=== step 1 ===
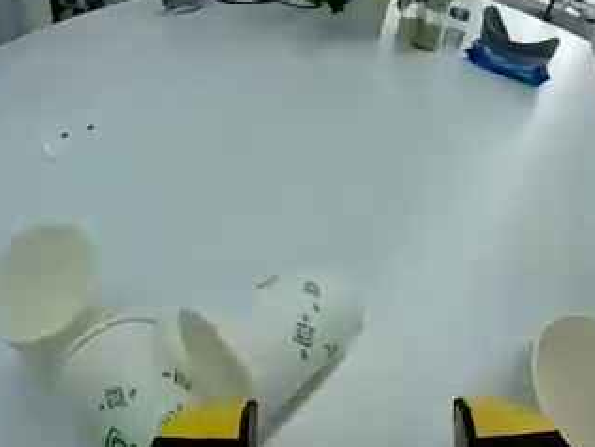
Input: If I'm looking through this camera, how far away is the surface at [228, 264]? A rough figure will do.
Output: About 11 inches.
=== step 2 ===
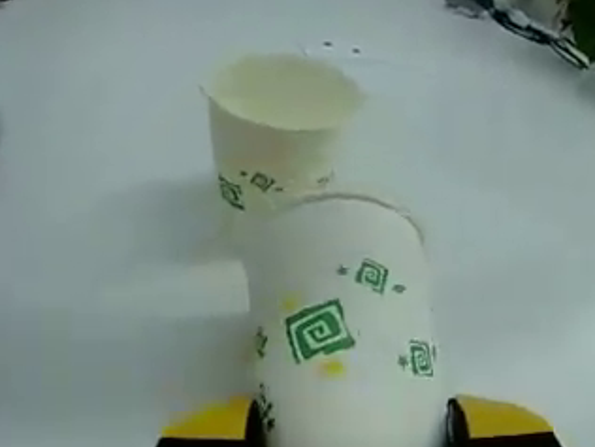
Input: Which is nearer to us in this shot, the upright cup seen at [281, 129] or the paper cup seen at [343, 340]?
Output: The paper cup.
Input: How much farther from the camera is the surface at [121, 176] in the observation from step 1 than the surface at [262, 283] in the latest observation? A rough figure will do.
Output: 9 inches.
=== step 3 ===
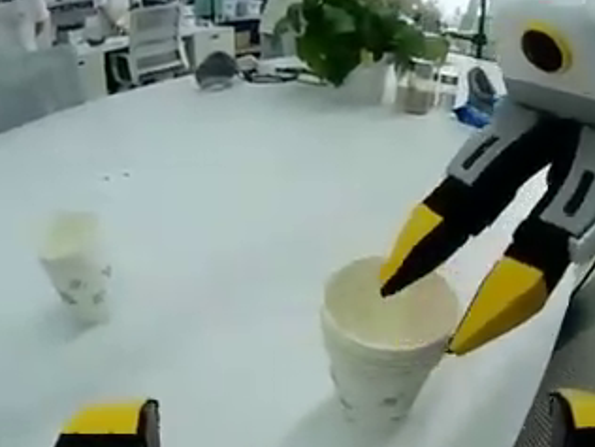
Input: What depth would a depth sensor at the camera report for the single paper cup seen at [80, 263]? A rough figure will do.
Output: About 11 inches.
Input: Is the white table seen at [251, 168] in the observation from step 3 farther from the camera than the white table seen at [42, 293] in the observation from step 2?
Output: Yes.
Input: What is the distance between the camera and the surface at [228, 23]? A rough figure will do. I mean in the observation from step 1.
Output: About 28 inches.
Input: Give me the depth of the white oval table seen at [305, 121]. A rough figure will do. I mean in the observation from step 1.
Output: About 18 inches.
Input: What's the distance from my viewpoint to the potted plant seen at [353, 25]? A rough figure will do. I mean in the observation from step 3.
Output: About 29 inches.
